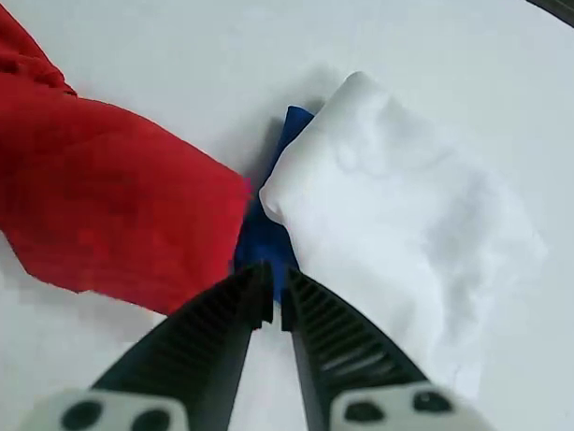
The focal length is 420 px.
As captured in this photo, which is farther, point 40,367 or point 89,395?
point 40,367

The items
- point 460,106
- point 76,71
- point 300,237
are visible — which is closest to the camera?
point 300,237

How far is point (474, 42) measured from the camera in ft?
1.126

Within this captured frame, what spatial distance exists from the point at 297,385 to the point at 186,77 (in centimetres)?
20.4

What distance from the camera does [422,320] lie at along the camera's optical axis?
0.755 feet

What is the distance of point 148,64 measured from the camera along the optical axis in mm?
263

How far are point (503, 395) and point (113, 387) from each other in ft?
0.992

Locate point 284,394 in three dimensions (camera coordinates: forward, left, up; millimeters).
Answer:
(256, 1, -108)

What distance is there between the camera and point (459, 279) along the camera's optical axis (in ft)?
0.814

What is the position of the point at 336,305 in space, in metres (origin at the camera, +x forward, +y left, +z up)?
(0.114, -0.013, -0.024)

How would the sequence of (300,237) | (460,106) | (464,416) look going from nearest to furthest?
(464,416)
(300,237)
(460,106)

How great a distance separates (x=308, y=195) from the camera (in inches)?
8.38

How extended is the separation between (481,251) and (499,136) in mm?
131

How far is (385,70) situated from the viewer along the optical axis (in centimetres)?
31.3

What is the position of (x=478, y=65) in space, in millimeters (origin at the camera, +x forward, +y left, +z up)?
(340, -155, 122)

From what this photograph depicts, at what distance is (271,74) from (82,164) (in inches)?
5.32

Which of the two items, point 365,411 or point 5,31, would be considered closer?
point 365,411

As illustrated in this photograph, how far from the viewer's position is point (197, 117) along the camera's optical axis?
0.267 m

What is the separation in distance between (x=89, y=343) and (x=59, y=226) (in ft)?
0.216

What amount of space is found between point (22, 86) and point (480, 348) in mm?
291

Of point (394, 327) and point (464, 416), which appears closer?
point (464, 416)

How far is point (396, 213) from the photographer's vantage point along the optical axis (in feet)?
0.790

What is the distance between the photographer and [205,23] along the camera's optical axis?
27.8 cm
